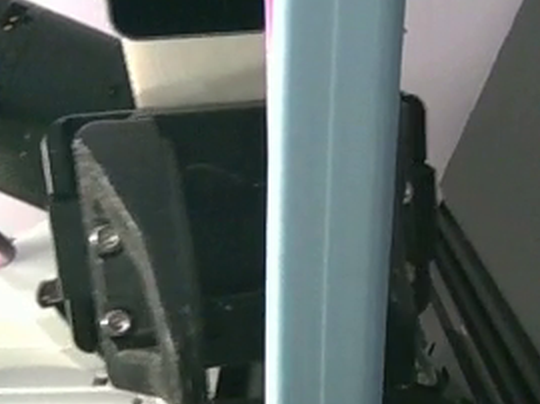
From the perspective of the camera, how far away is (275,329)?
0.074m

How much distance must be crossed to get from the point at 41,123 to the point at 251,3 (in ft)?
0.344

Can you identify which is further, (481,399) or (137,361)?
(481,399)

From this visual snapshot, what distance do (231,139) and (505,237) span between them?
0.354 metres

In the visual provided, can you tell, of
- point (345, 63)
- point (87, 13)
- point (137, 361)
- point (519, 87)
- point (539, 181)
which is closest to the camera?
point (345, 63)

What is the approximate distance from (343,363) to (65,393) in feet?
1.249

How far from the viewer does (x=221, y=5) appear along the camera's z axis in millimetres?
187

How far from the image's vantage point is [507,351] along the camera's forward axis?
0.456m

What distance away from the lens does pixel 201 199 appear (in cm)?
19.0

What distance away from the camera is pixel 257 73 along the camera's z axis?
20.1 centimetres

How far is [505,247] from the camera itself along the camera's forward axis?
0.497 meters

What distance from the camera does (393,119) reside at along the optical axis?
70mm

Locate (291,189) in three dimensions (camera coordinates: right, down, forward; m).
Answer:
(0.002, -0.001, 0.070)

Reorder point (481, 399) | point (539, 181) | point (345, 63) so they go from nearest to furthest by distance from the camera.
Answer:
point (345, 63) < point (481, 399) < point (539, 181)

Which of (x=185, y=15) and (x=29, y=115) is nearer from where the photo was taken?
(x=185, y=15)

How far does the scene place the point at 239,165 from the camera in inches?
7.47

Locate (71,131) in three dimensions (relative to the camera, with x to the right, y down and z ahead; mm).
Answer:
(-50, -18, 200)

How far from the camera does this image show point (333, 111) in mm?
68

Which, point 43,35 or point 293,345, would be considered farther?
point 43,35

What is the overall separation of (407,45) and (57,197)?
0.519 m

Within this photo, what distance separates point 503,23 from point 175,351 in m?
0.603

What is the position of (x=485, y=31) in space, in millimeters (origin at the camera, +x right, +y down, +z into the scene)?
(184, -146, 668)

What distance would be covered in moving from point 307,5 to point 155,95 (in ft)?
0.453
